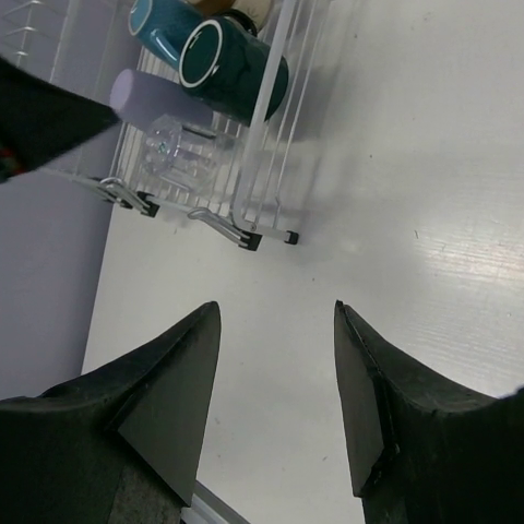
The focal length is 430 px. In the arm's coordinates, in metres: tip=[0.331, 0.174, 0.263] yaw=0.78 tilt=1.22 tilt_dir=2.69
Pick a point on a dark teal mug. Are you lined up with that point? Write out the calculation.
Dark teal mug: pixel (222, 60)
Where the gripper would land, going straight down: (501, 335)
Offset right in the image ≈ -0.185 m
Offset up in the image ≈ 0.257 m
Image right, in the arm's axes = (cos(yaw), sin(yaw)) = (cos(0.78), sin(0.78)) = (0.711, 0.703)
Image up, in the arm's axes = (-sin(yaw), cos(yaw)) = (-0.703, 0.711)
Move = offset right · image right + offset up · image up = -0.185 · (0.711, 0.703) + 0.257 · (-0.703, 0.711) = (-0.312, 0.053) m
Goal = tip + move = (0.331, 0.174) + (-0.312, 0.053) = (0.019, 0.227) m
Length of the move = √((-0.312)² + 0.053²) = 0.316 m
Lined up (within 0.02 m)? 0.316 ≥ 0.02, so no
